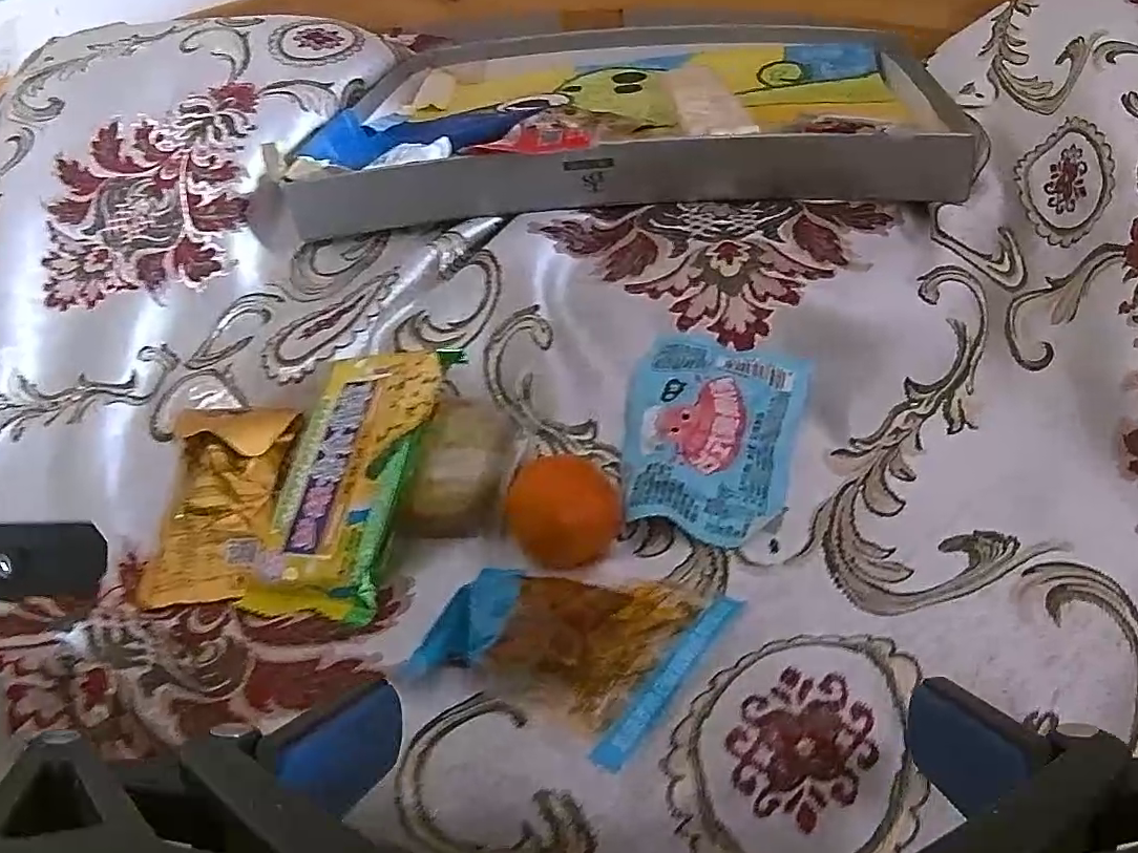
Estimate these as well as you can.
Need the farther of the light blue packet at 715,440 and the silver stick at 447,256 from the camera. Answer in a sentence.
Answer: As for the light blue packet at 715,440 and the silver stick at 447,256, the farther away is the silver stick.
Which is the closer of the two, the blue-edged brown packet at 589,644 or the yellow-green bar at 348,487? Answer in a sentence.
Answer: Weighing the blue-edged brown packet at 589,644 against the yellow-green bar at 348,487 for camera distance, the nearer is the blue-edged brown packet.
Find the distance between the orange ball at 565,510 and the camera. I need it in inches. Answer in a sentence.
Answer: Measured from the camera, the orange ball at 565,510 is 9.9 inches away.
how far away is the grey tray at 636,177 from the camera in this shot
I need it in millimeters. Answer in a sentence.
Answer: The grey tray at 636,177 lies at roughly 347 millimeters from the camera.
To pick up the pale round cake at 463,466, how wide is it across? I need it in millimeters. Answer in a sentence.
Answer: The real-world width of the pale round cake at 463,466 is close to 32 millimeters.
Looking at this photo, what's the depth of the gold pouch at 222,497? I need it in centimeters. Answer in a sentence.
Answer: The camera is separated from the gold pouch at 222,497 by 27.3 centimeters.
